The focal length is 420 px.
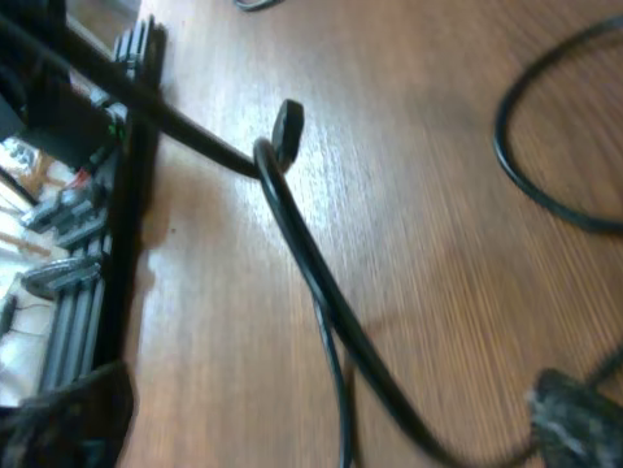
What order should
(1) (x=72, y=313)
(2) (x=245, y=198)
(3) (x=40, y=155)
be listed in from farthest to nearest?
(3) (x=40, y=155) → (1) (x=72, y=313) → (2) (x=245, y=198)

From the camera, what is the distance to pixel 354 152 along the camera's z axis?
0.911ft

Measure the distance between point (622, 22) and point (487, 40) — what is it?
2.82 inches

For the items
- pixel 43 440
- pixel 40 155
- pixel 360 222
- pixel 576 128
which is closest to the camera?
pixel 43 440

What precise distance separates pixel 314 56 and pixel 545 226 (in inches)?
9.25

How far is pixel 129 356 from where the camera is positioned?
12.21 inches

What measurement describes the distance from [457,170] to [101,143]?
1.021ft

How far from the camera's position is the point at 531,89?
0.228 m

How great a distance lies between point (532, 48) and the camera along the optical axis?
238 millimetres

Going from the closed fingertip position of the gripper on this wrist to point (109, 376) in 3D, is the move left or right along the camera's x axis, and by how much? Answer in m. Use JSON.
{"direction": "left", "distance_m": 0.046}

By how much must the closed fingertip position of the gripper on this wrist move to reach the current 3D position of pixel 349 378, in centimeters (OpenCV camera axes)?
(1.4, 3.9, 12.0)

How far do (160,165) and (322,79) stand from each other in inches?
6.88

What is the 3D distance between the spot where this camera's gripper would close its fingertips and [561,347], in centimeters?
12.5

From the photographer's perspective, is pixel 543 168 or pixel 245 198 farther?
pixel 245 198

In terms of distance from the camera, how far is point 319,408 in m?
0.216

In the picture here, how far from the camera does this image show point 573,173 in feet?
0.646

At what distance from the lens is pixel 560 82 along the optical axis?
8.67 inches

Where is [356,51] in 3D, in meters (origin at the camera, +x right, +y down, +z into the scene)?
(0.035, -0.140, 0.320)

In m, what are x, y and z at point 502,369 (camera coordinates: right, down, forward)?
(0.084, 0.059, 0.179)

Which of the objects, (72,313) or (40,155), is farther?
(40,155)

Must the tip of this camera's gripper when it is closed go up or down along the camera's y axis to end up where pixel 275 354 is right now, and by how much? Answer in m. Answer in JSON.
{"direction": "down", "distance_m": 0.034}

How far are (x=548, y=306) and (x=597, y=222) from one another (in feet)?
0.144

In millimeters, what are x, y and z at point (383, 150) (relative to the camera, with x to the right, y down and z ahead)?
(46, -53, 266)

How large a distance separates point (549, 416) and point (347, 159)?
215 mm

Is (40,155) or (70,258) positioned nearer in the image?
(70,258)

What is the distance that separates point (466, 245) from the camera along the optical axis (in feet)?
0.692

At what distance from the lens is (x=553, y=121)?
213 mm
